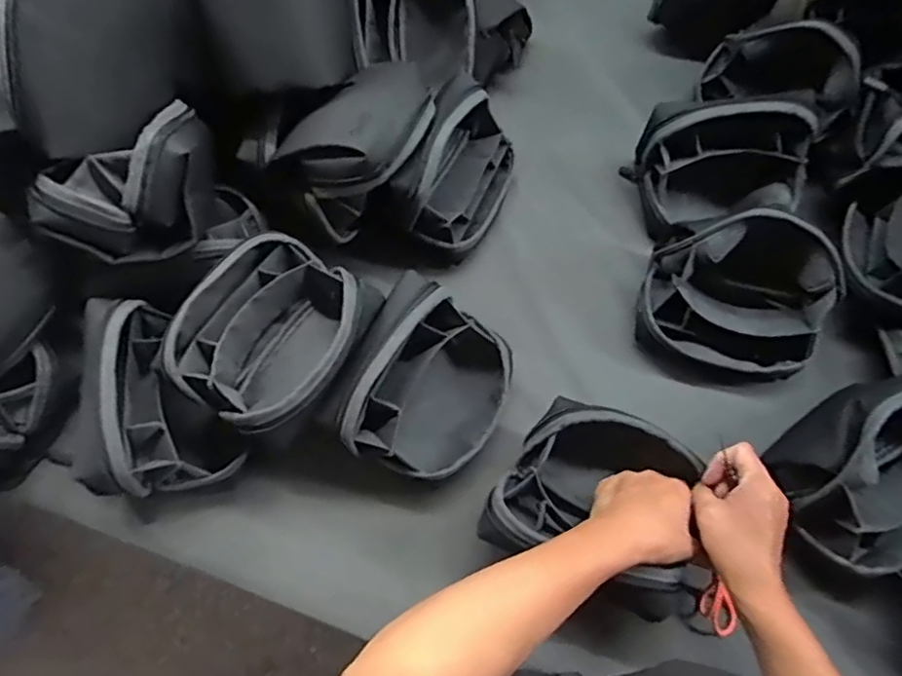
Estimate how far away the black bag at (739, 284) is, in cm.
55.1
